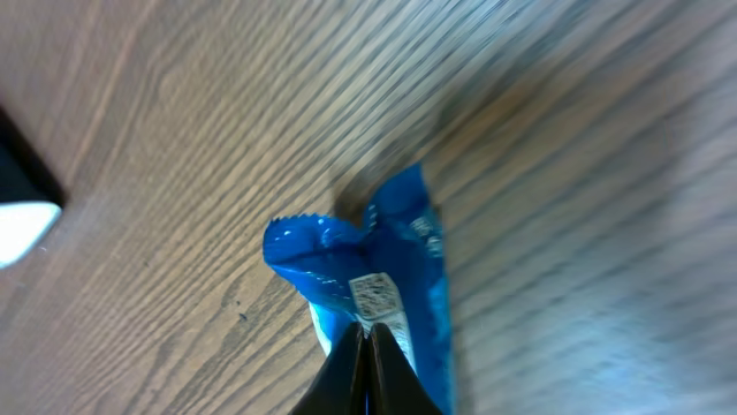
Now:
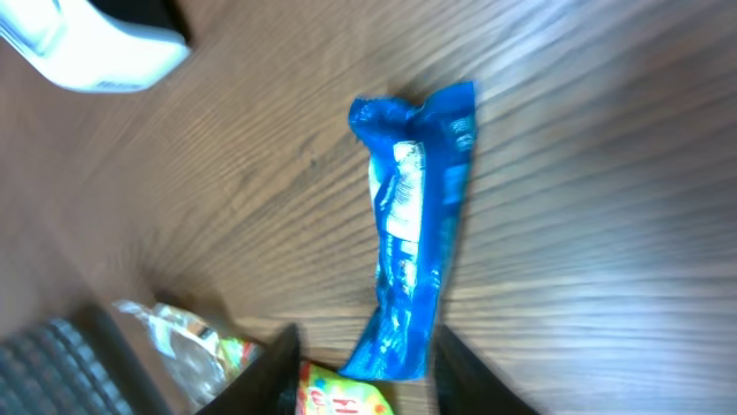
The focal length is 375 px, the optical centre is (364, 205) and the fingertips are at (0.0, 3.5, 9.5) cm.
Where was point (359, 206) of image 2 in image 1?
[316, 362]
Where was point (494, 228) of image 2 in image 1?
[503, 361]
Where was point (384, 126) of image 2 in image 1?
[324, 255]
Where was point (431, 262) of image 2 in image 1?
out of view
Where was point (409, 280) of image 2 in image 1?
out of view
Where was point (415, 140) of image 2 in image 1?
[376, 271]
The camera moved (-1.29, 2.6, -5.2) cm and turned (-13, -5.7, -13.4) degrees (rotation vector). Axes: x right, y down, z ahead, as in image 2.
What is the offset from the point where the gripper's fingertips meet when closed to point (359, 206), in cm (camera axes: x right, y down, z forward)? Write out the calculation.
Same point in image 1: (316, 362)
Lens distortion: small
With the camera's turn undone = (316, 362) rotated by (13, 5.7, 13.4) degrees = (332, 259)
Disparity in y = 259 - 206 = 53 px
Pixels from centre = 259 - 205 = 54 px
Depth = (focal length · move down - pixels from centre · move ahead) / disparity = (375 · 2.6 - 54 · (-5.2)) / 53 = (975 - (-280.8)) / 53 = 1255.8 / 53 = 23.7 cm
Right of the camera = (x - centre x) · depth / focal length = (359 - 364) · 23.7 / 375 = -0.3 cm
Down from the camera = (y - centre y) · depth / focal length = (206 - 205) · 23.7 / 375 = 0.1 cm
Offset = (right, down, depth) - fingertips = (-0.3, 0.1, 23.7) - (0.0, 3.5, 9.5) = (-0.3, -3.4, 14.2) cm
Is that point where the fingertips would close? no
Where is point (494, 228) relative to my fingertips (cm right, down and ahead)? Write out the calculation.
Same point in image 1: (503, 361)
Lens distortion: small
With the camera's turn undone = (503, 361) rotated by (13, 5.7, 13.4) degrees = (505, 303)
Disparity in y = 303 - 228 = 75 px
Pixels from centre = 303 - 205 = 98 px
Depth = (focal length · move down - pixels from centre · move ahead) / disparity = (375 · 2.6 - 98 · (-5.2)) / 75 = (975 - (-509.6)) / 75 = 1484.6 / 75 = 19.8 cm
Right of the camera = (x - centre x) · depth / focal length = (494 - 364) · 19.8 / 375 = 6.9 cm
Down from the camera = (y - centre y) · depth / focal length = (228 - 205) · 19.8 / 375 = 1.2 cm
Offset = (right, down, depth) - fingertips = (6.9, 1.2, 19.8) - (0.0, 3.5, 9.5) = (6.9, -2.3, 10.3) cm
Is that point where the fingertips would close? no
